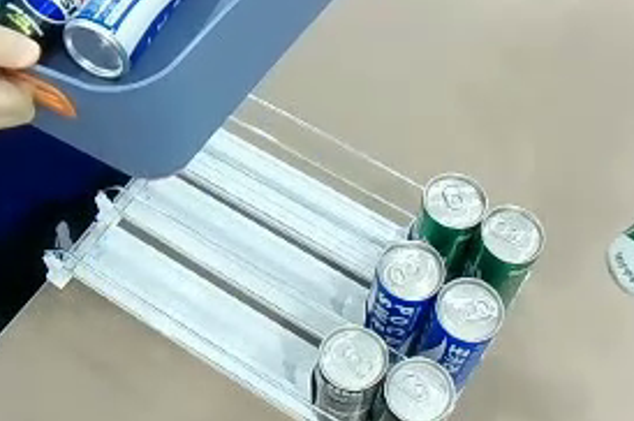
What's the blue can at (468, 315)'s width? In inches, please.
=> 1.9 inches.
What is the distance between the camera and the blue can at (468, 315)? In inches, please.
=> 23.4 inches.
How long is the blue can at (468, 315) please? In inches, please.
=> 2.8 inches.
